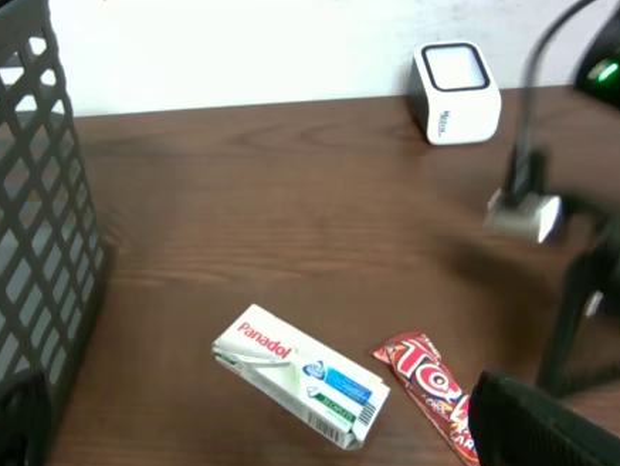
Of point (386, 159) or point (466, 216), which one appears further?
point (386, 159)

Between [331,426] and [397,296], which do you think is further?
[397,296]

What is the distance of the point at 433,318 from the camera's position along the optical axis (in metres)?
0.407

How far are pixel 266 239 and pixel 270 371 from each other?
164mm

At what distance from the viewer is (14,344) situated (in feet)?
0.811

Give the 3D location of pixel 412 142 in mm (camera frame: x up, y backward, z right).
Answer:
(116, -606, 129)

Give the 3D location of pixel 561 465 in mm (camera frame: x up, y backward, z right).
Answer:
(-35, -72, 37)

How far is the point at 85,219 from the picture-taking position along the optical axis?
1.144ft

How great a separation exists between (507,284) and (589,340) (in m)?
0.075

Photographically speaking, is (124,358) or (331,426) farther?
(124,358)

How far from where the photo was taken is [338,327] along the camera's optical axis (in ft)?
1.303

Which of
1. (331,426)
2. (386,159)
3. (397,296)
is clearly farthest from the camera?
(386,159)

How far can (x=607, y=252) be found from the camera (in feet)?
0.819

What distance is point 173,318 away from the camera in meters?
0.396

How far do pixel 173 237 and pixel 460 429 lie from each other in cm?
31.2

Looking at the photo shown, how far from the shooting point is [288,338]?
359 mm

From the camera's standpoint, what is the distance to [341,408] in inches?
12.54

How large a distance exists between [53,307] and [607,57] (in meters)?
0.356

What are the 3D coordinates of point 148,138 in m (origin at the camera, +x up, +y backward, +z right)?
(0.130, -0.615, -0.223)

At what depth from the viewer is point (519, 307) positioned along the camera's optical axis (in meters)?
0.419

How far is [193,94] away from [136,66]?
87 mm

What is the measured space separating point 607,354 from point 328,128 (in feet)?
1.319

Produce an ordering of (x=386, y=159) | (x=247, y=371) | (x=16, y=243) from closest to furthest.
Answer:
(x=16, y=243) < (x=247, y=371) < (x=386, y=159)
